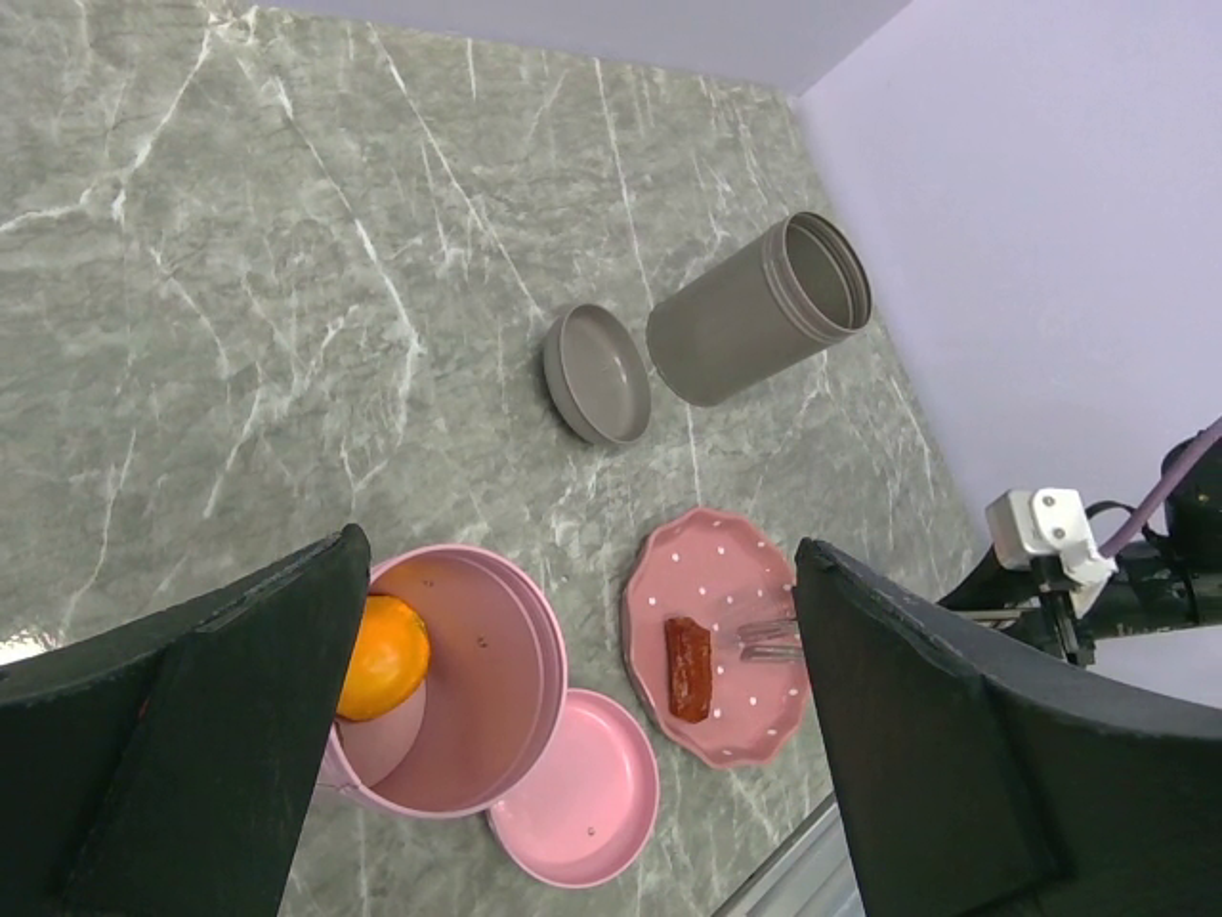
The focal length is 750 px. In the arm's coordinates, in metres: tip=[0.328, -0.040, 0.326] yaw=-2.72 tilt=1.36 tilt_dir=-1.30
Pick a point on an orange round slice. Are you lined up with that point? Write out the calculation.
Orange round slice: pixel (382, 654)
Where the gripper would land if lowered straight down: (246, 698)
Gap right in the picture ≈ 0.047 m
Gap up in the picture ≈ 0.019 m
Picture right, in the arm's axes = (cos(yaw), sin(yaw)) = (cos(-2.72), sin(-2.72)) = (-0.912, -0.409)
Picture up, in the arm's axes = (-sin(yaw), cos(yaw)) = (0.409, -0.912)
Move = gap right * picture right + gap up * picture up = 0.047 * (-0.912, -0.409) + 0.019 * (0.409, -0.912) = (-0.035, -0.037) m
New position = tip + move = (0.328, -0.040) + (-0.035, -0.037) = (0.293, -0.077) m
Length of the move = sqrt((-0.035)^2 + (-0.037)^2) = 0.051 m
Lined up (within 0.02 m)? 0.051 >= 0.02, so no
